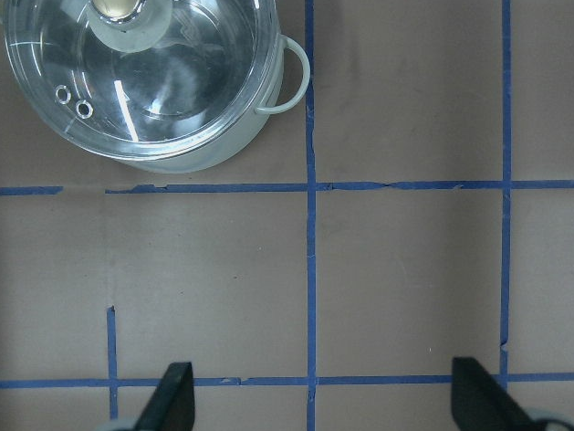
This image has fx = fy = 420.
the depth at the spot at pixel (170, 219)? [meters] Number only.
0.52
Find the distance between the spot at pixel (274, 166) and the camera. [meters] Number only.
0.51
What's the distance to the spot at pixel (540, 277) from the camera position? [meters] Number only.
0.52
